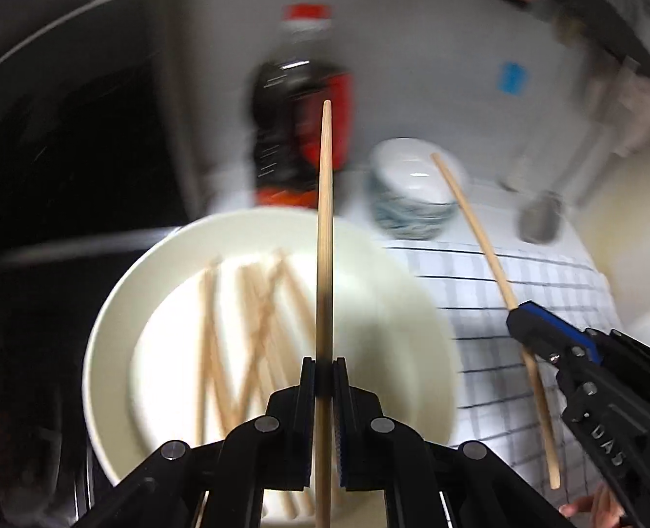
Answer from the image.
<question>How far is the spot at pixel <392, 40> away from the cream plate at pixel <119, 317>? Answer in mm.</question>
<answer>They're about 387 mm apart.</answer>
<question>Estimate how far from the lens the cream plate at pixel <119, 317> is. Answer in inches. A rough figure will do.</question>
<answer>Close to 8 in.</answer>
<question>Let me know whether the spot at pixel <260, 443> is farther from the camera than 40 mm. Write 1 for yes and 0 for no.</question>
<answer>1</answer>
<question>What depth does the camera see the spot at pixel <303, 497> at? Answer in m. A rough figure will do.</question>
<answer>I'd estimate 0.18 m.</answer>
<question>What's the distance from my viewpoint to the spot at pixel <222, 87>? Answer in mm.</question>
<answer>285 mm or so.</answer>
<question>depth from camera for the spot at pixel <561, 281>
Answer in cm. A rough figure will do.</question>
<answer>Close to 38 cm.</answer>
